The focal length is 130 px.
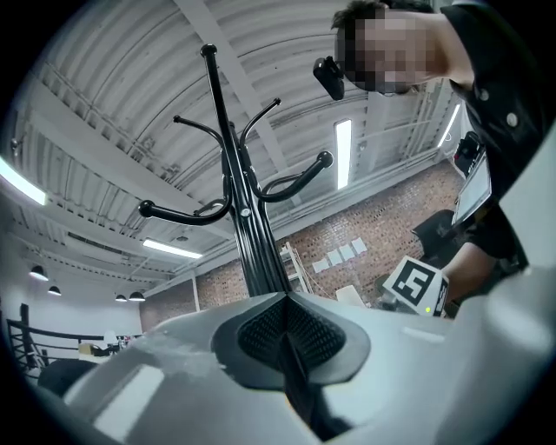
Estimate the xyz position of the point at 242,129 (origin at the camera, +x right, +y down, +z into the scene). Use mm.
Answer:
(-504, -1210, 1375)

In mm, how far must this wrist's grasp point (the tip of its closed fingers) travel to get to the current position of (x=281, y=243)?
3005

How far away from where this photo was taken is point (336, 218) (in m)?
2.891

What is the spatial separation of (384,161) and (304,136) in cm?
232.8

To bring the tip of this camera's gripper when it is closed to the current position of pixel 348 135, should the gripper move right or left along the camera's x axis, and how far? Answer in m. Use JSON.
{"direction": "right", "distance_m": 0.717}

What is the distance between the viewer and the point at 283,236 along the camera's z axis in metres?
3.069

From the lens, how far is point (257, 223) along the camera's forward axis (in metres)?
0.154

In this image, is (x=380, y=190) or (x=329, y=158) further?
(x=380, y=190)

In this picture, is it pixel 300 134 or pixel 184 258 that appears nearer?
pixel 300 134

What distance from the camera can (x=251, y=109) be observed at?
1024mm

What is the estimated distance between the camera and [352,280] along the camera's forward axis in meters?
2.372

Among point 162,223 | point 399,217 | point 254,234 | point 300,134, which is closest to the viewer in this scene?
point 254,234

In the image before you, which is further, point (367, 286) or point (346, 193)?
point (346, 193)

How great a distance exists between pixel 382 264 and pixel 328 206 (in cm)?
174.5

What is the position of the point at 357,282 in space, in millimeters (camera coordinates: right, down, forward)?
(1494, 1130, 2326)

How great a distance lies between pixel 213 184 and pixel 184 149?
0.704 metres

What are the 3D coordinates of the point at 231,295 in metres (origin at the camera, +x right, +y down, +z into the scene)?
(-1.301, 1.712, 2.951)

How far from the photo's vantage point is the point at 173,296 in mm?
3308

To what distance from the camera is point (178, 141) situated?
1.150 meters

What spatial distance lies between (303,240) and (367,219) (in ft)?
5.035

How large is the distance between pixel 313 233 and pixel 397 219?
202.9 cm

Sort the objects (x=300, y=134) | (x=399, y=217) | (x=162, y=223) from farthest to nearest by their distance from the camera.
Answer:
(x=399, y=217) → (x=162, y=223) → (x=300, y=134)

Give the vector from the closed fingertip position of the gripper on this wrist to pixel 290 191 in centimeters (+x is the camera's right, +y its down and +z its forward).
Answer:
(0.1, -9.8, 5.2)

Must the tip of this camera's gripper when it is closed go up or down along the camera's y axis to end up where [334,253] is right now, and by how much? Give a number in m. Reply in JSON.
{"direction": "down", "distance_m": 0.509}

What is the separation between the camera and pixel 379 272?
88.61 inches

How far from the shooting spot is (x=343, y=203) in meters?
2.895

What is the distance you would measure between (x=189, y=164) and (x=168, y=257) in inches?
108.38
